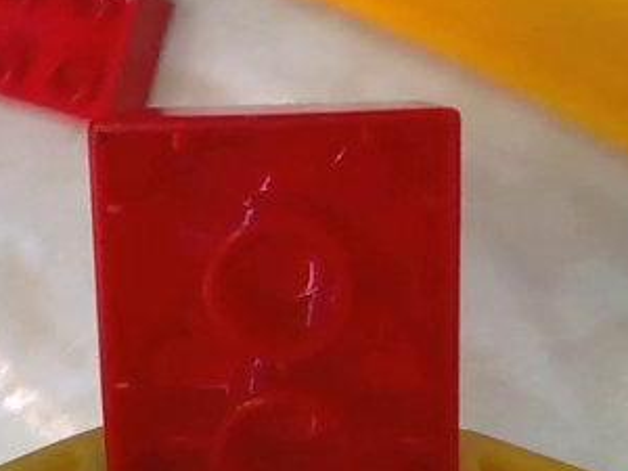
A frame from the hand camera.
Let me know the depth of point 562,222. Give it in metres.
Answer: roughly 0.160 m
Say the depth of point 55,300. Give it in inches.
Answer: roughly 7.1 in
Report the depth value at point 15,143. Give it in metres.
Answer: roughly 0.182 m
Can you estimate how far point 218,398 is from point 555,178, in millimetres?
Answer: roughly 109 mm
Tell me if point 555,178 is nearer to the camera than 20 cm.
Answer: yep
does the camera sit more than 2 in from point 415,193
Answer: yep
